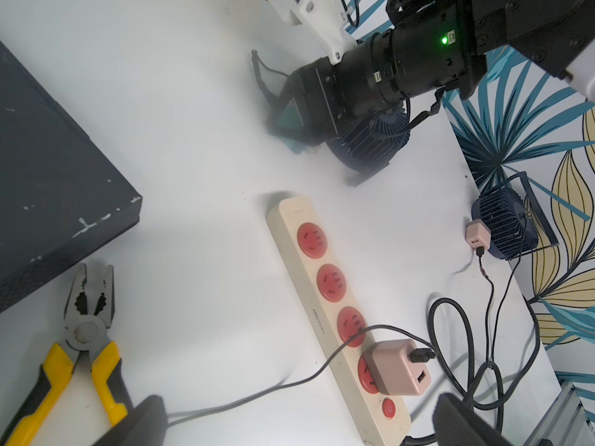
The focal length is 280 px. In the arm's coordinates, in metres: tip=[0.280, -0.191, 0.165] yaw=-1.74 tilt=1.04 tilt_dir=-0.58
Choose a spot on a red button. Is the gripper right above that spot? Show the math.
Red button: pixel (388, 408)
Where the gripper would land: (186, 395)
Offset right in the picture ~ 0.183 m
Offset up in the picture ~ -0.013 m
Picture right, in the arm's axes = (cos(yaw), sin(yaw)) = (cos(-1.74), sin(-1.74)) = (-0.168, -0.986)
Picture up, in the arm's axes = (-sin(yaw), cos(yaw)) = (0.986, -0.168)
Move = offset right * picture right + offset up * picture up = 0.183 * (-0.168, -0.986) + (-0.013) * (0.986, -0.168) = (-0.044, -0.178) m
Target = tip + move = (0.280, -0.191) + (-0.044, -0.178) = (0.236, -0.369) m
Distance to move = sqrt((-0.044)**2 + (-0.178)**2) = 0.183 m
Lined up (within 0.02 m)? 0.183 >= 0.02, so no
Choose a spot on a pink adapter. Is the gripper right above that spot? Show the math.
Pink adapter: pixel (397, 370)
Where the gripper would land: (186, 395)
Offset right in the picture ~ 0.158 m
Offset up in the picture ~ 0.017 m
Picture right, in the arm's axes = (cos(yaw), sin(yaw)) = (cos(-1.74), sin(-1.74)) = (-0.168, -0.986)
Picture up, in the arm's axes = (-sin(yaw), cos(yaw)) = (0.986, -0.168)
Move = offset right * picture right + offset up * picture up = 0.158 * (-0.168, -0.986) + 0.017 * (0.986, -0.168) = (-0.010, -0.159) m
Target = tip + move = (0.280, -0.191) + (-0.010, -0.159) = (0.270, -0.350) m
Distance to move = sqrt((-0.010)**2 + (-0.159)**2) = 0.159 m
Lined up (within 0.02 m)? 0.159 >= 0.02, so no
